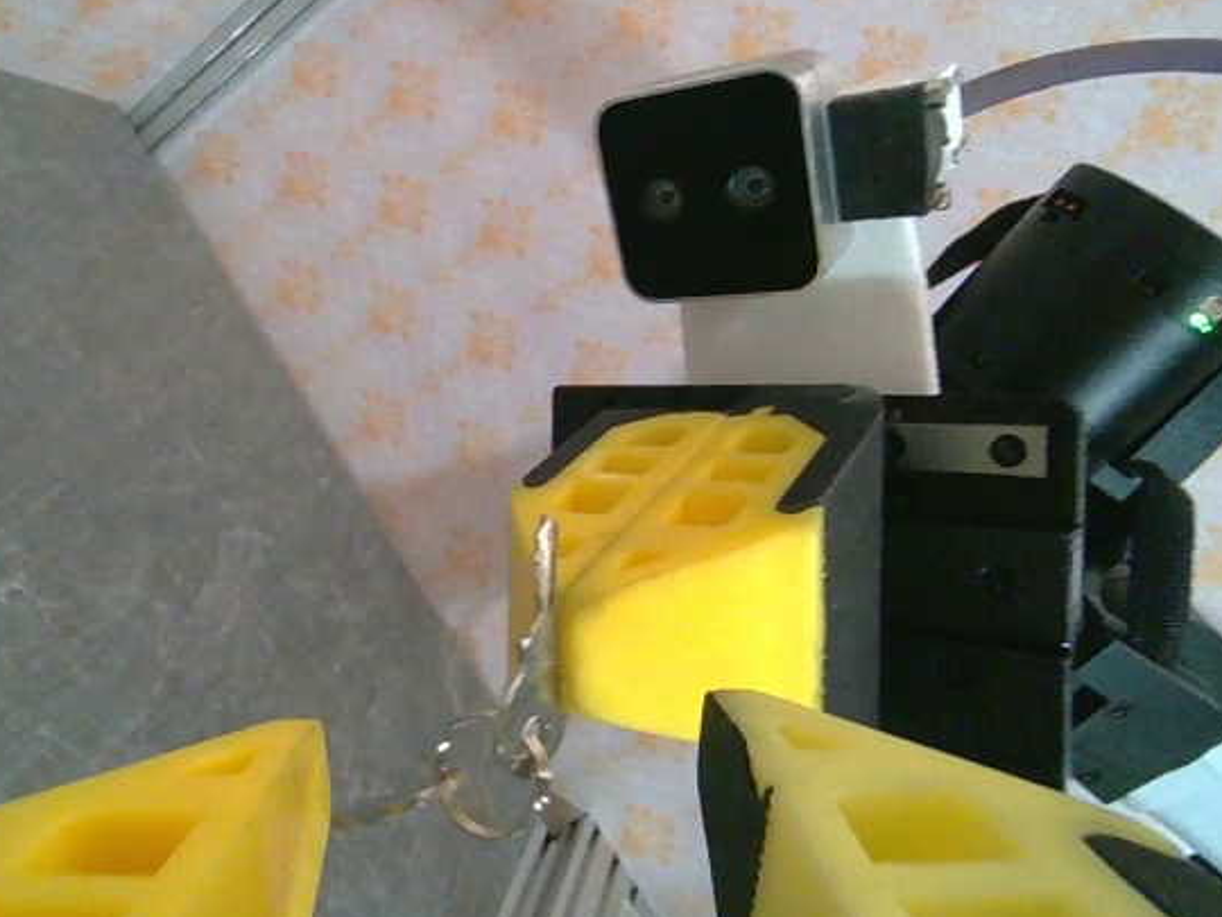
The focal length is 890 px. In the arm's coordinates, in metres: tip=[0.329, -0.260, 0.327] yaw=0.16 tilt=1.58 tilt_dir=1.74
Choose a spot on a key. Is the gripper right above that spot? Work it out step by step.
Key: at (541, 660)
Going straight down, the gripper lands: below the image
Error right in the image ≈ 0.006 m
Error up in the image ≈ 0.016 m
Image right, in the arm's axes = (cos(yaw), sin(yaw)) = (cos(0.16), sin(0.16)) = (0.987, 0.159)
Image up, in the arm's axes = (-sin(yaw), cos(yaw)) = (-0.159, 0.987)
Move = error right × image right + error up × image up = 0.006 × (0.987, 0.159) + 0.016 × (-0.159, 0.987) = (0.003, 0.017) m
Goal = tip + move = (0.329, -0.260) + (0.003, 0.017) = (0.332, -0.243) m
Distance to move = √(0.003² + 0.017²) = 0.017 m
Lined up (within 0.02 m)? 0.017 < 0.02, so yes
